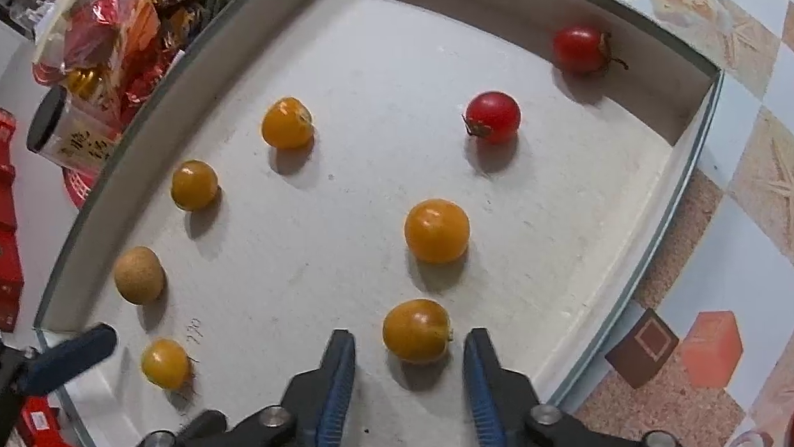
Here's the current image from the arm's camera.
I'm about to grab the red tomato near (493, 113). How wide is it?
2.0 cm
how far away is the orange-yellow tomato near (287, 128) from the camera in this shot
14.9 cm
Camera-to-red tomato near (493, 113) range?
13.2 cm
